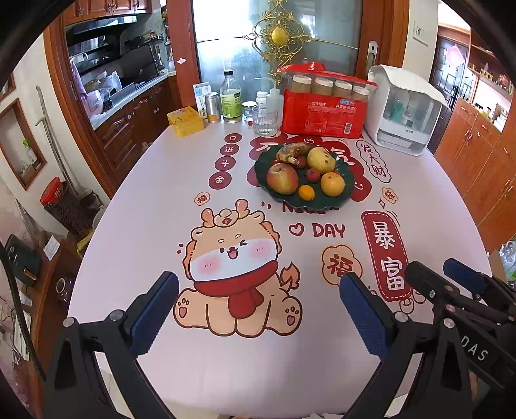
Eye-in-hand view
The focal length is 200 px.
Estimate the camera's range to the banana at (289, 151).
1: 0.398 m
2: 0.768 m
1
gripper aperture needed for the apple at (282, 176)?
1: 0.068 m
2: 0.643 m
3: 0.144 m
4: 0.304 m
1
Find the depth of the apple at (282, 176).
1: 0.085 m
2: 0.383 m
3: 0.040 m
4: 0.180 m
2
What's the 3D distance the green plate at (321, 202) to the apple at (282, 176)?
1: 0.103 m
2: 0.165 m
1
